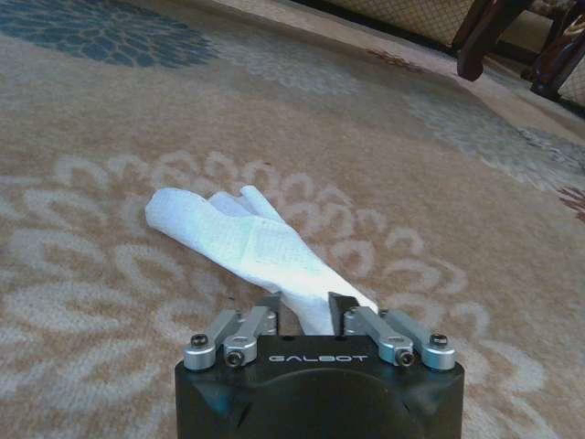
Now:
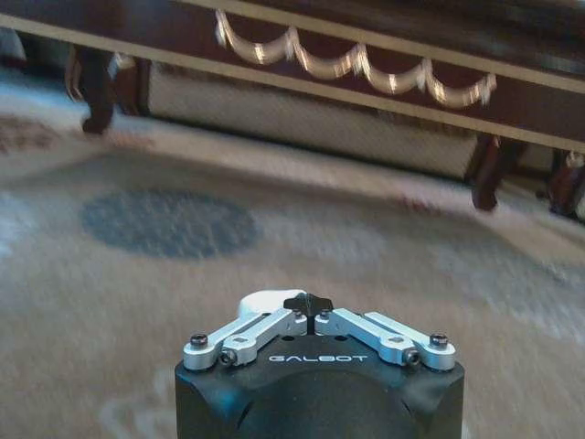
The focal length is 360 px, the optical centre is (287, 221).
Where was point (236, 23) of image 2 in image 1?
out of view
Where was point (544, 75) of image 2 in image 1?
out of view
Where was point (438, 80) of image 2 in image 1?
out of view
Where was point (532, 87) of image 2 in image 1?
out of view
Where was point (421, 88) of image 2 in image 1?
out of view
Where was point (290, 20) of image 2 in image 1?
out of view
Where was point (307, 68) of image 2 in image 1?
out of view
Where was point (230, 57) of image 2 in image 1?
out of view
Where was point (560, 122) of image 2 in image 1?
out of view
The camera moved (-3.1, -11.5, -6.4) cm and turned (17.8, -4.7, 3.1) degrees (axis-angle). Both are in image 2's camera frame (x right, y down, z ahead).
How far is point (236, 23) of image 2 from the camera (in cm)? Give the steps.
Match in image 1: out of view, so can't triangulate
Depth ≈ 63.2 cm
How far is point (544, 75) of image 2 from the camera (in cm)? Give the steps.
Match in image 1: out of view, so can't triangulate
Depth ≈ 64.5 cm
